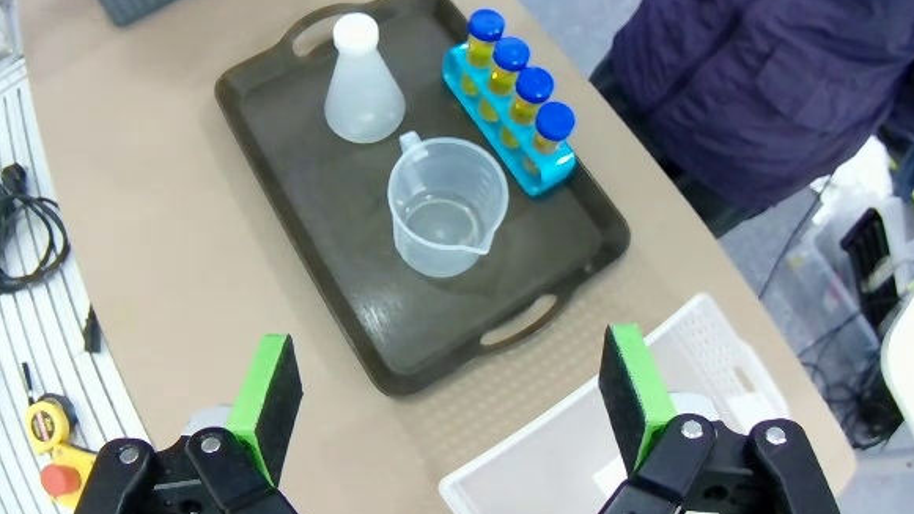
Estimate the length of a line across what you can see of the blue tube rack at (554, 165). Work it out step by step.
Actual span ≈ 17.4 cm
Opposite edges: (457, 46), (557, 183)
Span in pixels = √((557 - 457)² + (183 - 46)²) = 170 px
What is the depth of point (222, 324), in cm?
50.9
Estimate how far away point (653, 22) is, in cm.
68.8
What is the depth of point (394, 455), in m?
0.472
